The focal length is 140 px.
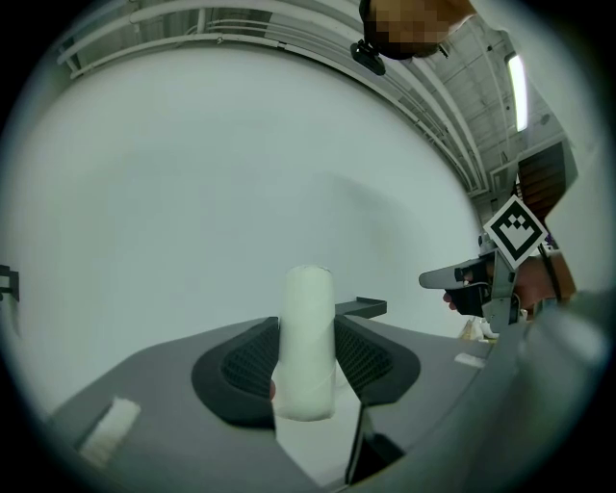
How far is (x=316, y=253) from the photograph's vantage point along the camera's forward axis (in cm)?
30.9

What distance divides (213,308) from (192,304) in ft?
0.126

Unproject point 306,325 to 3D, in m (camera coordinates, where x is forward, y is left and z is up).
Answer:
(0.105, 0.002, -0.062)

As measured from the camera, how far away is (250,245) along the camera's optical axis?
0.259 meters

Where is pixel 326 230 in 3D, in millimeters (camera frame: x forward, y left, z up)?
(332, -41, 36)

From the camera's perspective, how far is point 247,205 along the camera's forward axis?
270mm

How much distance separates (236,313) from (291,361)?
0.174 metres

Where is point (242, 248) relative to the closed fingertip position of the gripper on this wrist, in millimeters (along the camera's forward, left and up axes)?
(142, 130, 48)

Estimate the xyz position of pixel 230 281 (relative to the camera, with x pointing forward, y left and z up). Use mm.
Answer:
(234, 138, -63)

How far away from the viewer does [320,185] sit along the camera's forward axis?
352mm

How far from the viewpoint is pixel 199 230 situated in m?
0.226

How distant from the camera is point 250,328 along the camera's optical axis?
89 millimetres

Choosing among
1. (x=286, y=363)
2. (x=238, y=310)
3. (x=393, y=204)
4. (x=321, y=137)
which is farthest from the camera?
(x=393, y=204)

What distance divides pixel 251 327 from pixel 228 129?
43.4 centimetres

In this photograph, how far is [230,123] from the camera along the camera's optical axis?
28.7 centimetres

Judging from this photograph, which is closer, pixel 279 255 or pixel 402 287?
pixel 279 255

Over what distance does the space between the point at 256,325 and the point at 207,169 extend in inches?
12.52

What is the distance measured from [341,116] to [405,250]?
1.966 ft

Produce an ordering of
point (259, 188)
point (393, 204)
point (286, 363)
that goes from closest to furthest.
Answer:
point (286, 363)
point (259, 188)
point (393, 204)

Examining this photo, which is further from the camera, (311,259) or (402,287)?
(402,287)

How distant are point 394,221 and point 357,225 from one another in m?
0.181

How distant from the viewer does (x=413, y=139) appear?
87.8cm

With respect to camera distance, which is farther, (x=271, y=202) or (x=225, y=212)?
(x=271, y=202)

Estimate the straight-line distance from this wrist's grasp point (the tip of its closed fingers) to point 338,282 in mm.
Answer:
218

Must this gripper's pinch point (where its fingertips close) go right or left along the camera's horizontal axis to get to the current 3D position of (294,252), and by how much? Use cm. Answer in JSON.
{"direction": "left", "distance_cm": 3.8}

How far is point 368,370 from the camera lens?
0.229 feet

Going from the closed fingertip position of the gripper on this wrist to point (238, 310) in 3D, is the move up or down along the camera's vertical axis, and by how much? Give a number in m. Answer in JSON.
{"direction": "down", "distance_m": 0.060}
